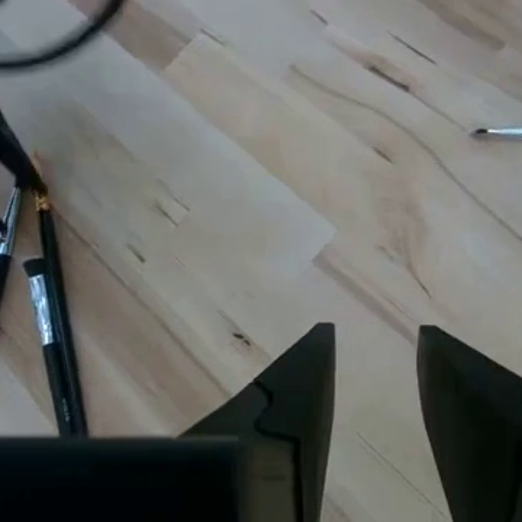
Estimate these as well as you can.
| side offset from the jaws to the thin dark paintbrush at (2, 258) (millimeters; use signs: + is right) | -200 |
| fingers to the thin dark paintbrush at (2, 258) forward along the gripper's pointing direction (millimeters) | 155 |
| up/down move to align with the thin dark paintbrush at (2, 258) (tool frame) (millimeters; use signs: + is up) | -36 |
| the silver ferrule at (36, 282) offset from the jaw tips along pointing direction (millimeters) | 143 |
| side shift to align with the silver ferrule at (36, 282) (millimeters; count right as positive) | -175 |
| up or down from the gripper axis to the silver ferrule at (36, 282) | down |
